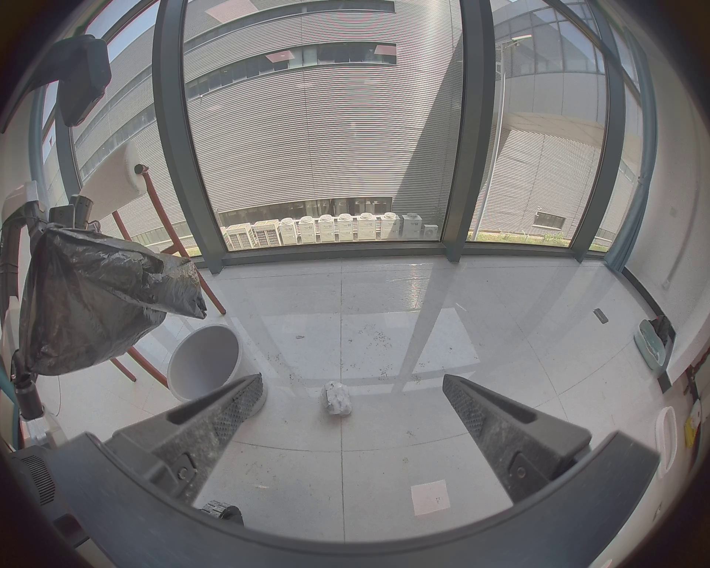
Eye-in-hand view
Q1. Quick one: depth of the point at (206, 188) (cm)?
A1. ~83.7 centimetres

Q2. Depth-wise, which is further back, the point at (506, 326) or the point at (388, 258)?
A2. the point at (388, 258)

Q3. what's the real distance the point at (206, 188) to the point at (231, 297)
Answer in cm.
A3. ~64.3 centimetres

Q4. I need to know: is the point at (328, 311) nearer the camera than the point at (404, 268) is?
A4. yes

Q5. Work out how far the point at (232, 209) is from the camera's viewpoint. Answer in cm.
A5. ~93.7 centimetres

Q6. What's the range from the camera to the point at (231, 297) (cm)?
A6. ~86.8 centimetres

Q7. dist the point at (328, 311) to the point at (232, 209) (cm)?
A7. ~81.5 centimetres

